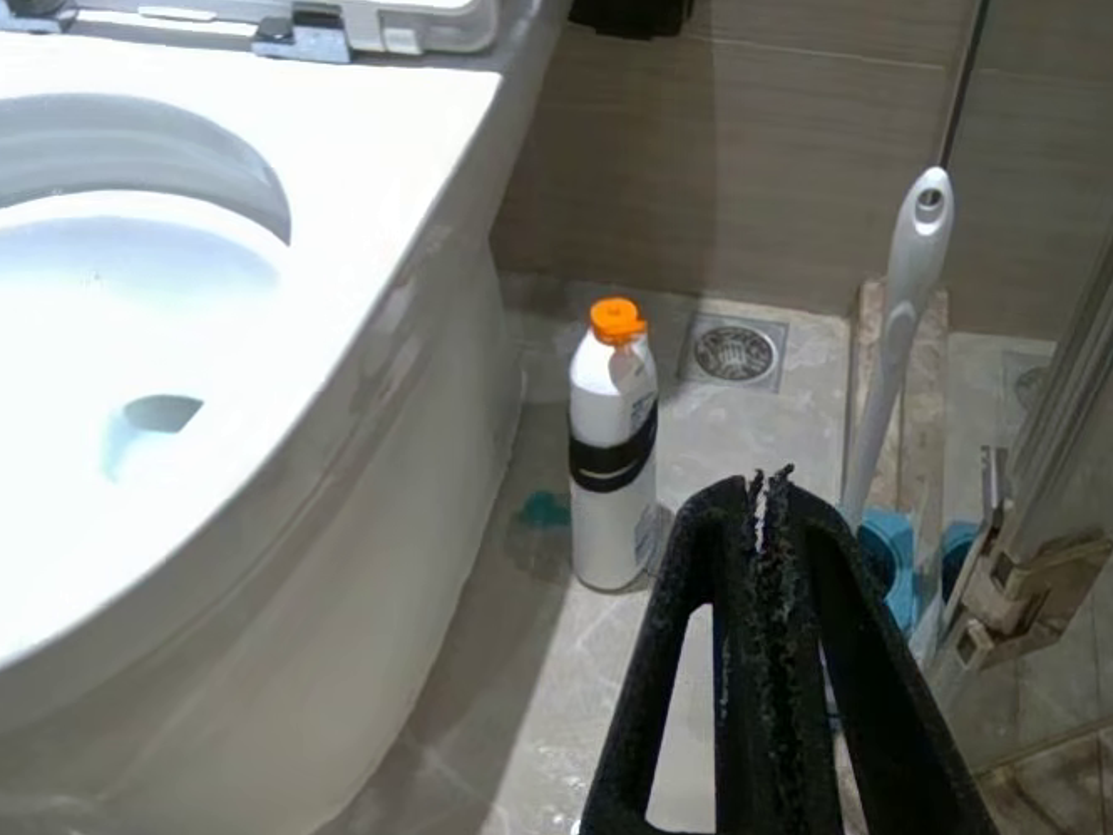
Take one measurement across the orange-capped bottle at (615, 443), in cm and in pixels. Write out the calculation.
True span ≈ 6.5 cm
Edges: (568, 446), (657, 442)
Span in pixels = sqrt((657 - 568)^2 + (446 - 442)^2) = 89 px
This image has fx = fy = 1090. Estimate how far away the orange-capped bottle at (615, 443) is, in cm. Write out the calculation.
Depth = focal length * true span / span in pixels = 1090 * 6.5 / 89 = 79.6 cm
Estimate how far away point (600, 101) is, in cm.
94.9
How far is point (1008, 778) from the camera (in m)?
0.764
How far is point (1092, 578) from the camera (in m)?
0.533
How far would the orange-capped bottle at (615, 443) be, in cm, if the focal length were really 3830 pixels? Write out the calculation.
Depth = focal length * true span / span in pixels = 3830 * 6.5 / 89 = 279.7 cm
